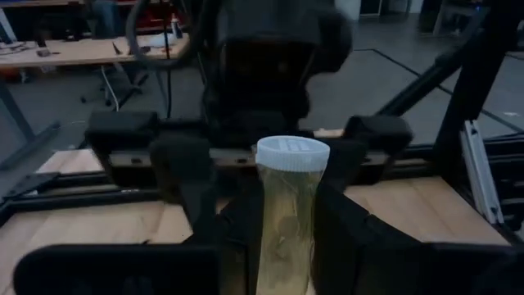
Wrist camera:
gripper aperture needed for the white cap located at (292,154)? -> Measured across, the white cap located at (292,154) comes to 0.027 metres.
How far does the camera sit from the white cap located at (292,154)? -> From where the picture was taken, the white cap located at (292,154) is about 0.096 metres away.
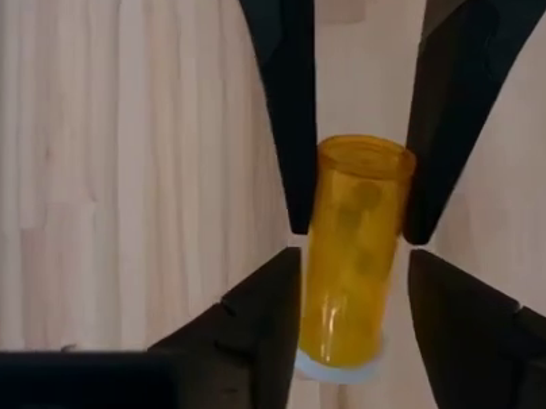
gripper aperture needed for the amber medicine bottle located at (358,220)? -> Measured across, the amber medicine bottle located at (358,220) comes to 0.021 metres.
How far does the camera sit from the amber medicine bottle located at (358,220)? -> From where the picture was taken, the amber medicine bottle located at (358,220) is about 0.097 metres away.
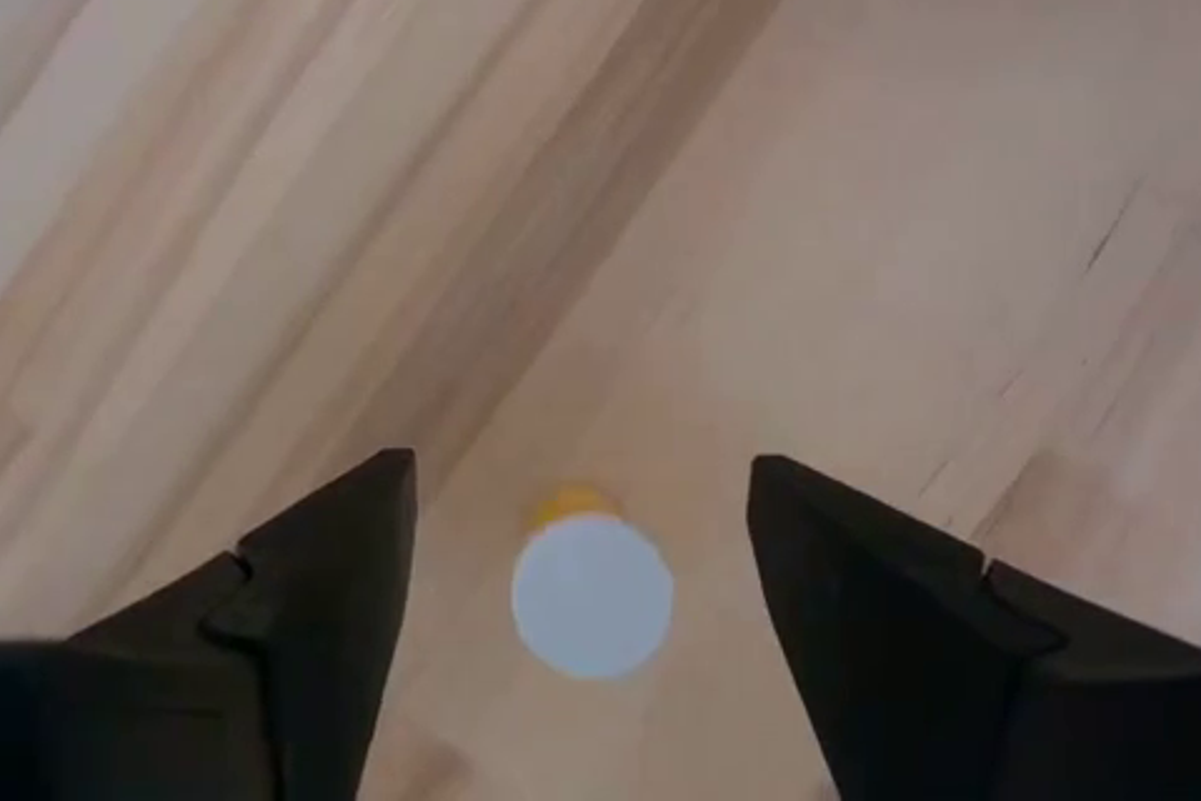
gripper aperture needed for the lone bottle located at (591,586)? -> Measured across, the lone bottle located at (591,586) comes to 0.027 metres.
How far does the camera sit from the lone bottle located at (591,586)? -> From where the picture was taken, the lone bottle located at (591,586) is about 0.131 metres away.
